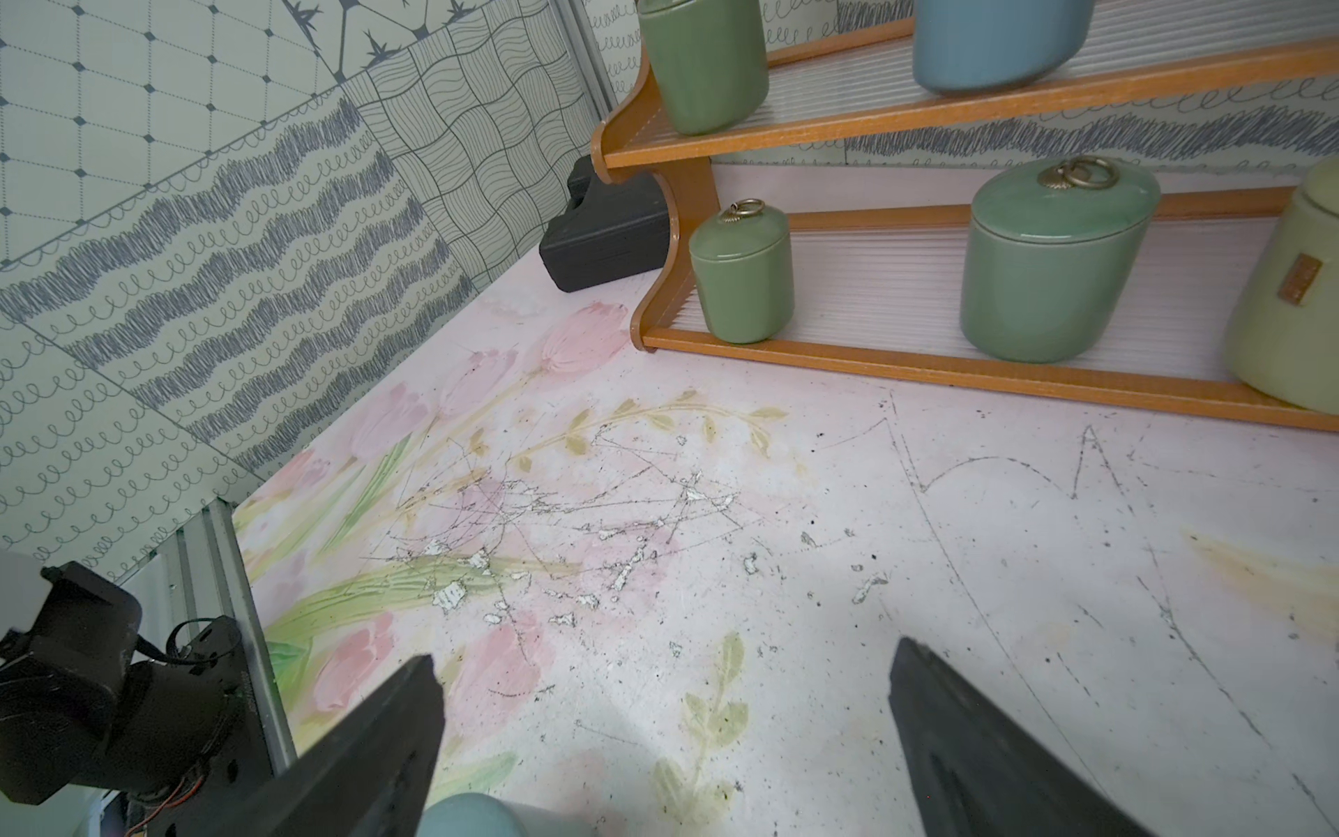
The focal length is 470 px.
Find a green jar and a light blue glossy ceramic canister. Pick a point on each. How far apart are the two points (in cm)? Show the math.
Green jar: pixel (704, 39), depth ≈ 28.4 cm
Light blue glossy ceramic canister: pixel (983, 44), depth ≈ 21.7 cm
Gap across the image ≈ 13.4 cm
Depth gap = 28.4 - 21.7 = 6.7 cm
Distance = √(gap across the image² + depth gap²) = √(13.4² + 6.7²) = 15.0 cm
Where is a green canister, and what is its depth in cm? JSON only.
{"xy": [1062, 216], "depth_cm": 23.8}
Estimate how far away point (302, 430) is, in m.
0.59
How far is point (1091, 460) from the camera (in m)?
0.26
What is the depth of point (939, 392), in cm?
32.2
